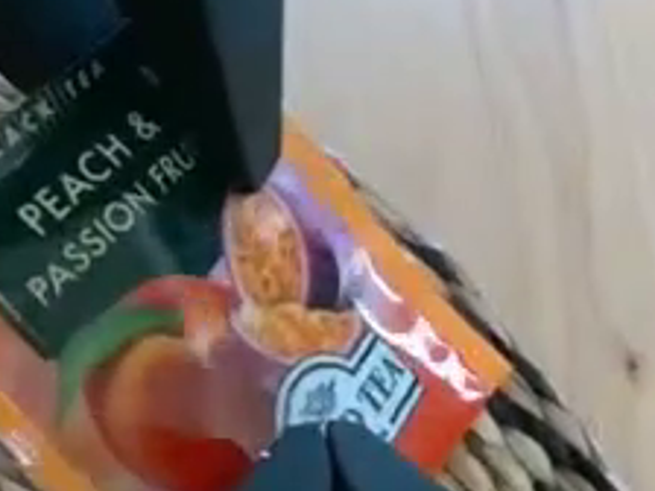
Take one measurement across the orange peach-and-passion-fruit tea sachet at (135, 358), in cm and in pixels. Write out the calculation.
True span ≈ 5.7 cm
Edge pixels: (21, 457), (345, 178)
Span in the image = √((345 − 21)² + (457 − 178)²) = 428 px
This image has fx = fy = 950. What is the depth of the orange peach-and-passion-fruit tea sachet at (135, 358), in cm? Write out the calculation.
Depth = focal length × true span ÷ span in the image = 950 × 5.7 ÷ 428 = 12.7 cm
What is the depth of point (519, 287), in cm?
16.1
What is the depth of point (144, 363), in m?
0.119
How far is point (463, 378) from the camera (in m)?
0.128
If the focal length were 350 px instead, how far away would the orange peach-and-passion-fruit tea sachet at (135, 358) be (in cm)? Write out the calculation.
Depth = focal length × true span ÷ span in the image = 350 × 5.7 ÷ 428 = 4.7 cm
